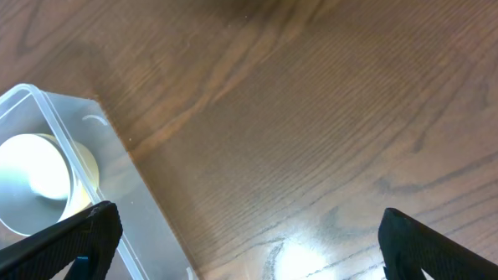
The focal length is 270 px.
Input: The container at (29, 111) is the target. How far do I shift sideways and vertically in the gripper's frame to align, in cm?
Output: left 25.3 centimeters and down 4.1 centimeters
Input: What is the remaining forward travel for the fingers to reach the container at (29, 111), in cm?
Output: 21.8 centimeters
